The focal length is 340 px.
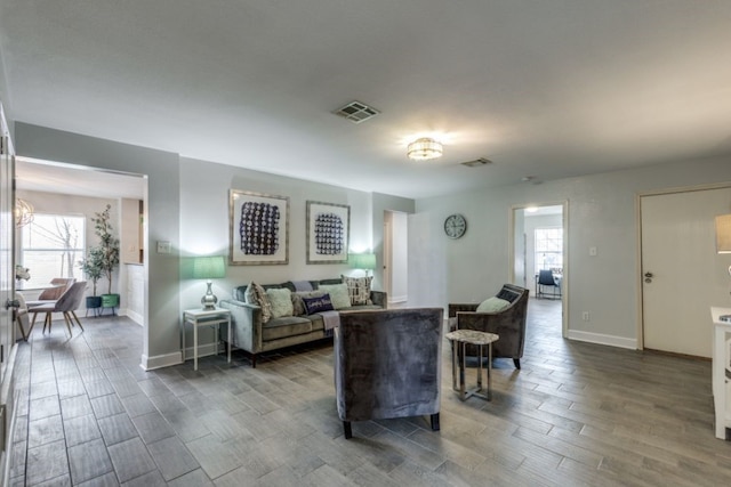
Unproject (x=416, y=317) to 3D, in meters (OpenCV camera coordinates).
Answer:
(0.34, 0.50, 2.31)

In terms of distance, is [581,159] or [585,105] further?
[581,159]

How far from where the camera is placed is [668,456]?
2082 millimetres

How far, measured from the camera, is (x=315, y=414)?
2.65m

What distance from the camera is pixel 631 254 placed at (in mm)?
4504

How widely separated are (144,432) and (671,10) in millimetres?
3852

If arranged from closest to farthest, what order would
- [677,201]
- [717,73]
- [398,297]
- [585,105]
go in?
1. [717,73]
2. [585,105]
3. [677,201]
4. [398,297]

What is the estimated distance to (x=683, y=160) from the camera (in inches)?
161

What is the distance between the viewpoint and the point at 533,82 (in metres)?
2.24

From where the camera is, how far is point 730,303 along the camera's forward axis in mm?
3861

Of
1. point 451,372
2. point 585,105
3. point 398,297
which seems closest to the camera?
point 585,105

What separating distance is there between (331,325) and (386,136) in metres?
2.47

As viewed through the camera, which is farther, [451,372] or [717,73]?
[451,372]

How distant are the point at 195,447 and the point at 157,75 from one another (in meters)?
2.38

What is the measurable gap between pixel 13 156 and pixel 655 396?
17.7 feet

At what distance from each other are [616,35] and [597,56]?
0.61ft

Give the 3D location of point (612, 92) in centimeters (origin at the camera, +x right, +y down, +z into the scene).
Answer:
(170, -104, 237)

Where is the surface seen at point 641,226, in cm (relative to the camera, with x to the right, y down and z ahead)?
(358, -22, 446)

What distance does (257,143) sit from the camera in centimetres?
351

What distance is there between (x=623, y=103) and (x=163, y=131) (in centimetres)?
381

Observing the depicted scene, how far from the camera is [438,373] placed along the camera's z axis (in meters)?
2.40

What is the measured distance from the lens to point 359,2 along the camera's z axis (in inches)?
60.5

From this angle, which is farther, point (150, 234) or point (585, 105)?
point (150, 234)
